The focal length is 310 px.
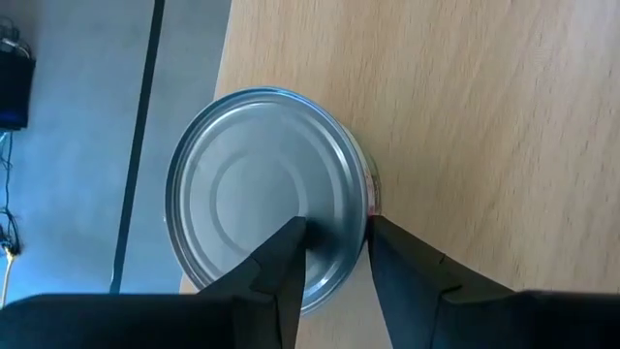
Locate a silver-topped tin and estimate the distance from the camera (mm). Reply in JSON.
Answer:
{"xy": [251, 184], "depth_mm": 115}

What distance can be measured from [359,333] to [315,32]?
0.428ft

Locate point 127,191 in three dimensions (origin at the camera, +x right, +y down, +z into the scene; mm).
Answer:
(-821, 63, 1386)

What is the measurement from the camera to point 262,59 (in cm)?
14.8

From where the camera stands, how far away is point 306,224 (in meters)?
0.104

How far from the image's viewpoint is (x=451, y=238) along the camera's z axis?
0.386ft

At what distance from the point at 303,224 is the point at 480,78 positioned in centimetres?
8.3

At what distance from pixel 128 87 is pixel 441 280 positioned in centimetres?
162.4

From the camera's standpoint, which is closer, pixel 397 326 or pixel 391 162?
pixel 397 326

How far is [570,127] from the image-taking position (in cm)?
10.4

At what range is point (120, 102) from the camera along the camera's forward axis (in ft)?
4.596

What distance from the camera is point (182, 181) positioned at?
0.125m

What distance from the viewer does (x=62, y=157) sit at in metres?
1.552

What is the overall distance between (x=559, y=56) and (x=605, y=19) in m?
0.016

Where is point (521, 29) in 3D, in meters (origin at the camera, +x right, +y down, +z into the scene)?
(0.074, -0.052, 0.109)

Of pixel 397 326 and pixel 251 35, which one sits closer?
pixel 397 326

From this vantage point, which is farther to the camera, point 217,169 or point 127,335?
point 217,169

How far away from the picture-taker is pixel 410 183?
123mm
